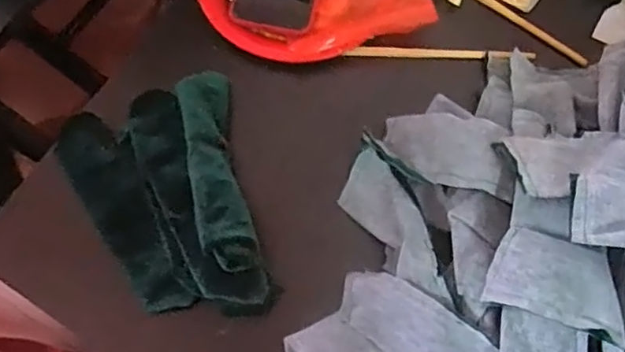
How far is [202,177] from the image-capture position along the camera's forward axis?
425 mm

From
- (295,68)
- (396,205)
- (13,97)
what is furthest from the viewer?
(13,97)

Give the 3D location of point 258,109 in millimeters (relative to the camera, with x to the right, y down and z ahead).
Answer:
(-43, -53, 488)

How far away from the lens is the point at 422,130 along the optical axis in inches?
16.87

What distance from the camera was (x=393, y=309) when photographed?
1.346 feet

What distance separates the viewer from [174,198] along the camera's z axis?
0.43 meters

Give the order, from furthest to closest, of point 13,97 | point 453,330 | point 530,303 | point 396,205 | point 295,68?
point 13,97, point 295,68, point 396,205, point 453,330, point 530,303

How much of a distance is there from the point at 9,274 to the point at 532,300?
14.51 inches

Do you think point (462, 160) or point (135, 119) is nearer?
point (462, 160)

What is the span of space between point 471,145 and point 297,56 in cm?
16.2

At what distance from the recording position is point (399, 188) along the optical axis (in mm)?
436

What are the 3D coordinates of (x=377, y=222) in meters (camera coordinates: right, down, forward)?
(0.048, 0.034, 0.445)

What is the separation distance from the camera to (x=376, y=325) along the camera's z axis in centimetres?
41.6

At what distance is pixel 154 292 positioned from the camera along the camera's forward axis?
437mm

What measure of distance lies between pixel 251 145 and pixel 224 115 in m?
0.04

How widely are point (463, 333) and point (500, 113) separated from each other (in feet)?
0.53

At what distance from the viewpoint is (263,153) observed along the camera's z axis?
486 millimetres

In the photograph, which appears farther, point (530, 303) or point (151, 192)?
point (151, 192)

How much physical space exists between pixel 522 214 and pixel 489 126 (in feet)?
0.21

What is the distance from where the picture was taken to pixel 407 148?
43.5 centimetres

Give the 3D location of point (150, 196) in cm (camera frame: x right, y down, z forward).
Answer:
(-11.5, 1.4, 44.5)

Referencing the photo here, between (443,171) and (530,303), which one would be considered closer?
(530,303)

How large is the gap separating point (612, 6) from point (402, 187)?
24.4cm
